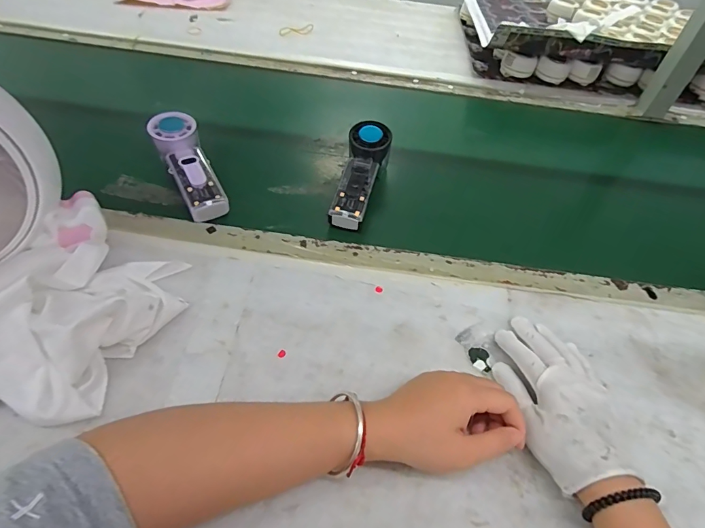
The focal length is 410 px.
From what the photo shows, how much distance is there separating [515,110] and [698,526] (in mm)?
652

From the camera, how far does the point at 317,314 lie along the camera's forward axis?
42.6cm

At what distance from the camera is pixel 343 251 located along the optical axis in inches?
19.38

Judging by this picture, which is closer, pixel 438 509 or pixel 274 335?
pixel 438 509

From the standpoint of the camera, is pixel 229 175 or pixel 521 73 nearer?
pixel 229 175

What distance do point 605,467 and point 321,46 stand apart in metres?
0.85

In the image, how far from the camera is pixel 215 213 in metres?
0.50

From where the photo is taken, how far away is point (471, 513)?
12.59 inches

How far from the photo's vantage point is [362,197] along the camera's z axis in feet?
1.69

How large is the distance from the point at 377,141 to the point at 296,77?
1.070ft

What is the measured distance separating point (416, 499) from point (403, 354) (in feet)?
0.40

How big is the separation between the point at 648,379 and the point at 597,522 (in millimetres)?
175

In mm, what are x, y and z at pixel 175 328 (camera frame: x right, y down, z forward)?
(-171, 62, 405)

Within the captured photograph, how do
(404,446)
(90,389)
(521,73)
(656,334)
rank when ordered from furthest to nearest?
(521,73) > (656,334) > (90,389) > (404,446)

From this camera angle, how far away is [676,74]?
0.69 meters

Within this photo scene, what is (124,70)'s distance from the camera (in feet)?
2.31

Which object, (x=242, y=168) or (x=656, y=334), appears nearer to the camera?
(x=656, y=334)

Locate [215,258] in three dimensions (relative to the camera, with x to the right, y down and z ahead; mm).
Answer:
(-153, -7, 463)

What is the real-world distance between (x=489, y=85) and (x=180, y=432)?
78.0 cm

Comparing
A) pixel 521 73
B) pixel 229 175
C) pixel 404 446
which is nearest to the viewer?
pixel 404 446

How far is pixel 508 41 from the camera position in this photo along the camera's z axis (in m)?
0.73

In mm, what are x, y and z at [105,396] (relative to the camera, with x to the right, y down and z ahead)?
(-209, 111, 359)

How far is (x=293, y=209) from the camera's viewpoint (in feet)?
2.55
